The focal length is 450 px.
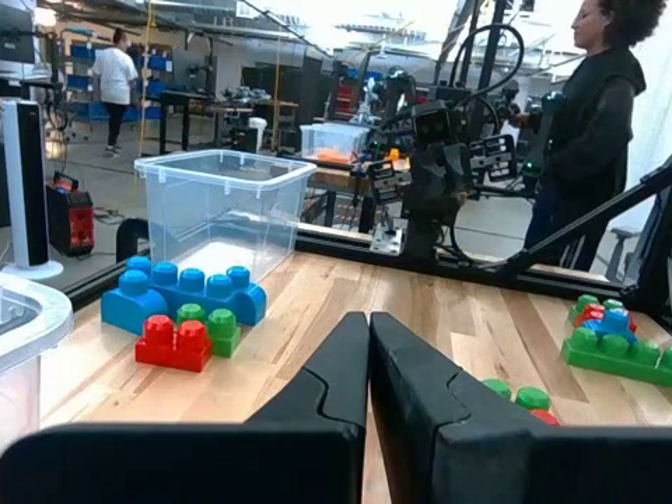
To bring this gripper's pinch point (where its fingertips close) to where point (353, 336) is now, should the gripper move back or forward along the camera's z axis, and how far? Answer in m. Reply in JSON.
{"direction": "back", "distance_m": 0.021}

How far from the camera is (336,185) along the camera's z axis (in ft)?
5.970

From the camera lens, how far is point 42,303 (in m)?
0.192

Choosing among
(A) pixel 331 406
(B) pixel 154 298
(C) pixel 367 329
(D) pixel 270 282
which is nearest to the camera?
(A) pixel 331 406

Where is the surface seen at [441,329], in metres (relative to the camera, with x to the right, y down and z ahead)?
(0.131, 0.096, 0.564)

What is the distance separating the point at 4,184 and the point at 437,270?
11.150 ft

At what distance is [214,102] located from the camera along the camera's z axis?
172.76 inches

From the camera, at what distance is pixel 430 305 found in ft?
2.075

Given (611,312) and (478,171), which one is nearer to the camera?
(611,312)

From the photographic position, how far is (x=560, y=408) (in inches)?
17.04

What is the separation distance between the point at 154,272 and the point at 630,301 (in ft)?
2.324

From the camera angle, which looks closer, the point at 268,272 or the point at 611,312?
the point at 611,312

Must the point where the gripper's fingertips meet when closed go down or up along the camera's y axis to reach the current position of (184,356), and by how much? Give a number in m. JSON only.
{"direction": "down", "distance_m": 0.075}

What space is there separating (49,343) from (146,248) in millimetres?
501

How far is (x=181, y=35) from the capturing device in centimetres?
431.4

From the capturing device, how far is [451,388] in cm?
6.8

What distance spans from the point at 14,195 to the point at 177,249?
2458 mm

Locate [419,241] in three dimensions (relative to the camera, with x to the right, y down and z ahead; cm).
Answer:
(13.8, -1.7, 75.7)

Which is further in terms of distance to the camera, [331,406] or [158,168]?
[158,168]

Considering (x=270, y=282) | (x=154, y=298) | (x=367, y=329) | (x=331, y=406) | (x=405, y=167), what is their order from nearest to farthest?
(x=331, y=406), (x=367, y=329), (x=154, y=298), (x=270, y=282), (x=405, y=167)

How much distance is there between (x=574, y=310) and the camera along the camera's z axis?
641mm

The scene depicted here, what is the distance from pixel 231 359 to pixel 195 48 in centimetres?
457.3

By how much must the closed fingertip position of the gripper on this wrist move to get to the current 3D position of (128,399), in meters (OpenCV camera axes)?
(-0.178, 0.100, 0.254)

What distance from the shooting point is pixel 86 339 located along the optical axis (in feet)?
1.432

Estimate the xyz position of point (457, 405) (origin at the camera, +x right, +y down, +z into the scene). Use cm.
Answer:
(1.7, 2.1, 6.3)

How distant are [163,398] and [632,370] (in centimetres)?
49.3

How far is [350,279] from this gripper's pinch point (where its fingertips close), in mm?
580
